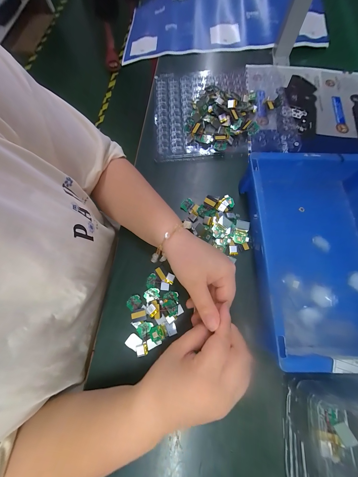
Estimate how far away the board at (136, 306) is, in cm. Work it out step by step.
Opposite edges: (131, 295), (140, 321)
Actual size ≈ 4.2 cm
Size in the image = sqrt((140 - 131)^2 + (321 - 295)^2) = 28 px
Focal length ≈ 190 px
Distance = focal length * actual size / size in the image = 190 * 4.2 / 28 = 28.5 cm
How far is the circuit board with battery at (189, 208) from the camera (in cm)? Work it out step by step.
Opposite edges: (181, 203), (198, 215)
Actual size ≈ 4.0 cm
Size in the image = sqrt((198 - 181)^2 + (215 - 203)^2) = 21 px
Distance = focal length * actual size / size in the image = 190 * 4.0 / 21 = 36.2 cm
